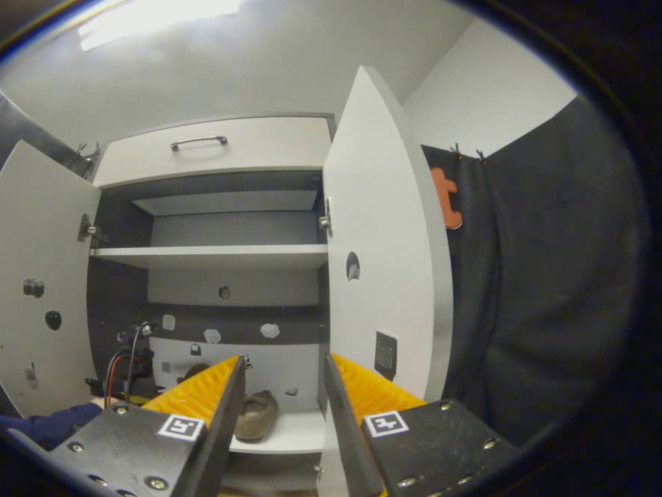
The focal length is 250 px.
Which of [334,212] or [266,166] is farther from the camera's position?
[266,166]

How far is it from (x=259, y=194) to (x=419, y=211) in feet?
1.42

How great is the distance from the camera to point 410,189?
13.8 centimetres

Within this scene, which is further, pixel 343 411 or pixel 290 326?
pixel 290 326

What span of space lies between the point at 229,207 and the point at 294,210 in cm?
17.2

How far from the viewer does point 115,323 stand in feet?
1.15

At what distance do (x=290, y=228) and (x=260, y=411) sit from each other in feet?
1.78

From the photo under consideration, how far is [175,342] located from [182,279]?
0.20 meters

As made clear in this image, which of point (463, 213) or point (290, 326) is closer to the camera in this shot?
point (290, 326)

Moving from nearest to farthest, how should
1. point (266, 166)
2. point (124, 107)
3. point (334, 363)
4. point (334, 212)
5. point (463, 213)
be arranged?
point (334, 363) → point (334, 212) → point (266, 166) → point (463, 213) → point (124, 107)

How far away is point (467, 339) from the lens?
726 mm

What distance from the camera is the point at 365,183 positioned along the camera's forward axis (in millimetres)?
208

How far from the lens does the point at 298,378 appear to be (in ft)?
1.85

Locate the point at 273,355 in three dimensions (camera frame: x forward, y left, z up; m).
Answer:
(0.566, 0.141, -0.323)

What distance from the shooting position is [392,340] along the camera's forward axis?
0.15 m

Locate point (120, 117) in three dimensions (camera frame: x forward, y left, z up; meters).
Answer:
(1.188, 1.723, 1.377)

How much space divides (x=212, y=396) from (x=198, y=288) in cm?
57.2

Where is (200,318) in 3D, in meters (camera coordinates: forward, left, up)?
(0.546, 0.341, -0.215)

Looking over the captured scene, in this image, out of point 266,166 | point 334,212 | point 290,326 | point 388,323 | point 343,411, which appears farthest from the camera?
point 290,326

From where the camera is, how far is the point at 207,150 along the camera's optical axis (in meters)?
0.37

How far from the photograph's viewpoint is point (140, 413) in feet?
0.15

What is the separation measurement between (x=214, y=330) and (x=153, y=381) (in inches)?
11.39

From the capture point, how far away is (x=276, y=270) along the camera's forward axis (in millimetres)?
622
